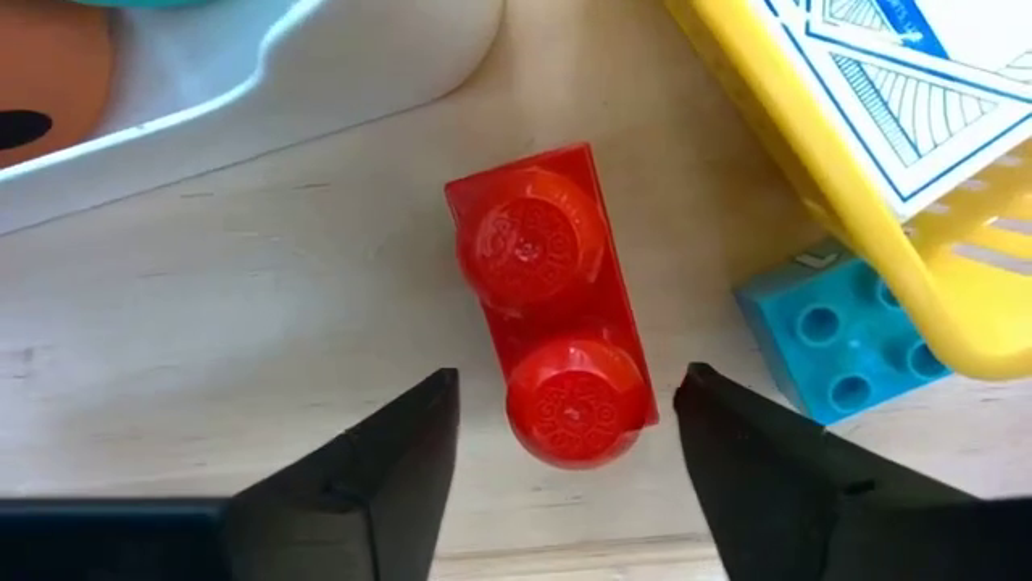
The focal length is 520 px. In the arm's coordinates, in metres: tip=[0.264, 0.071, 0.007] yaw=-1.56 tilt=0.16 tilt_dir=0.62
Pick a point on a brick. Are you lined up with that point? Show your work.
Brick: pixel (549, 330)
Going straight down, the gripper lands at: (569, 349)
Error right in the picture ≈ -0.004 m
Error up in the picture ≈ 0.013 m
Picture right, in the arm's axes = (cos(yaw), sin(yaw)) = (cos(-1.56), sin(-1.56)) = (0.011, -1.000)
Picture up, in the arm's axes = (-sin(yaw), cos(yaw)) = (1.000, 0.011)
Move = error right * picture right + error up * picture up = -0.004 * (0.011, -1.000) + 0.013 * (1.000, 0.011) = (0.013, 0.004) m
Goal = tip + move = (0.264, 0.071) + (0.013, 0.004) = (0.277, 0.075) m
Length of the move = sqrt(0.013^2 + 0.004^2) = 0.014 m
Lined up (within 0.02 m)? 0.014 < 0.02, so yes
